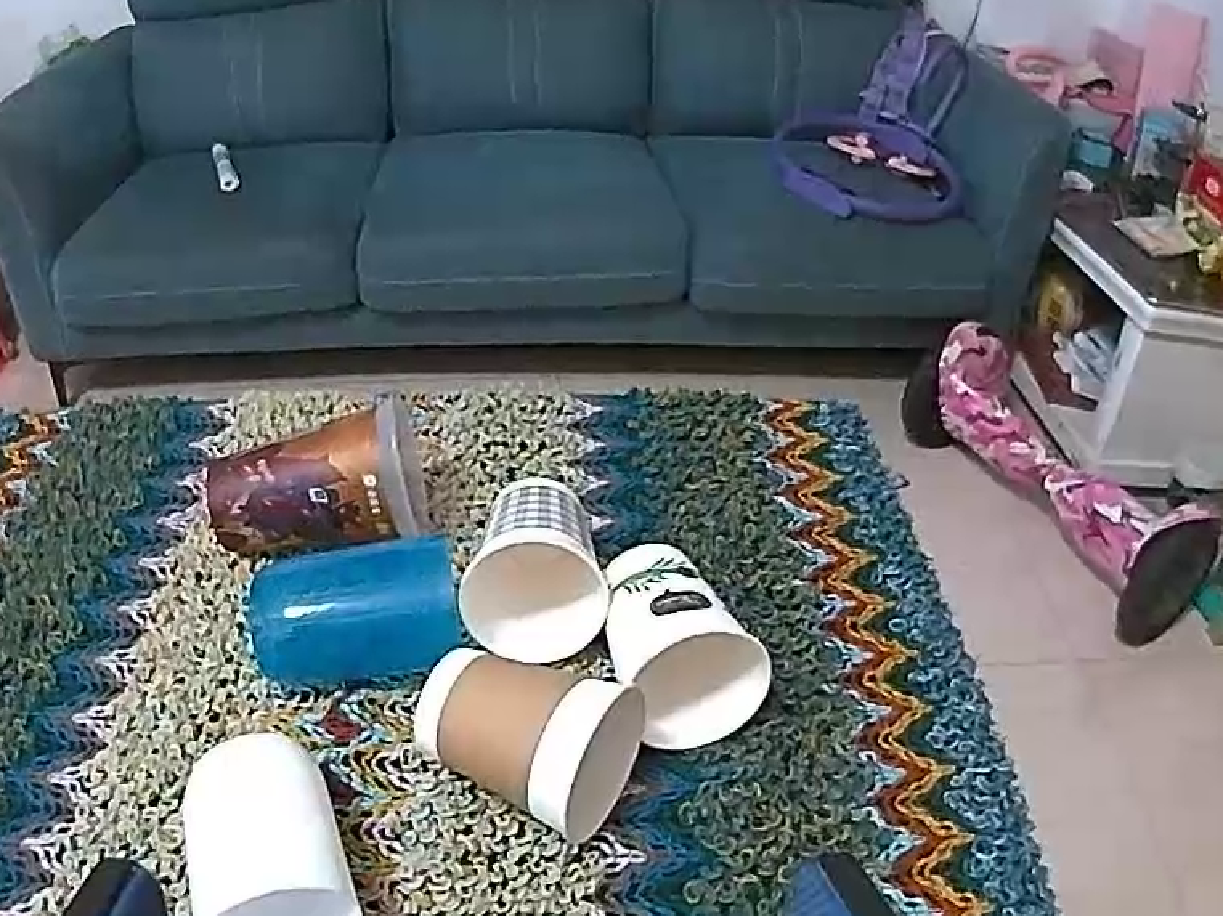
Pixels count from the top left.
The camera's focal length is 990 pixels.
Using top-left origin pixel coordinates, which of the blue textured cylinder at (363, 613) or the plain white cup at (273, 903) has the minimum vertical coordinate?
The blue textured cylinder.
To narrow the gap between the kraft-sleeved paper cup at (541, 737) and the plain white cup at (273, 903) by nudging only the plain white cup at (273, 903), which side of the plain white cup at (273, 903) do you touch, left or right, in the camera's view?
Left.
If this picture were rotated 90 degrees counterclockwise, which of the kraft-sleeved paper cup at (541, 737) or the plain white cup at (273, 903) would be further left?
The kraft-sleeved paper cup.
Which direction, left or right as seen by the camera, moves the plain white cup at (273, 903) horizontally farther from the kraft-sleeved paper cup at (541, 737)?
Left.
